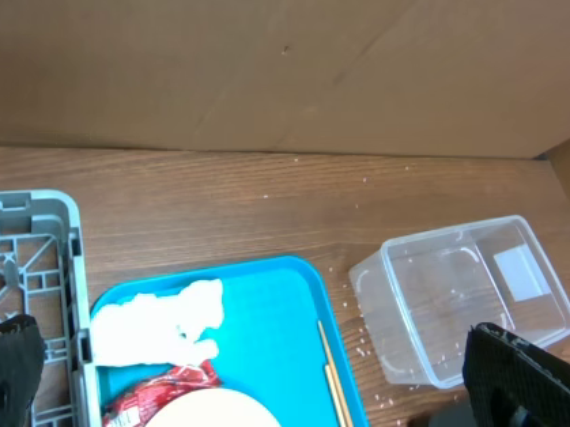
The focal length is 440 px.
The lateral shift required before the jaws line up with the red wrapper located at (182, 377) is 7.8 cm to the left.
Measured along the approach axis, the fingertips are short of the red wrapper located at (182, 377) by 26.2 cm.
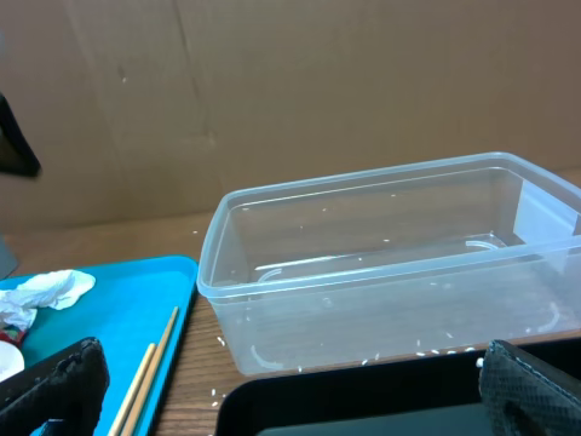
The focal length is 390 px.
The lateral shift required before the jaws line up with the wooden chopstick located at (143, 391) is 12.2 cm to the left.
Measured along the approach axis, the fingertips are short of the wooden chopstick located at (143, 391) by 15.8 cm.
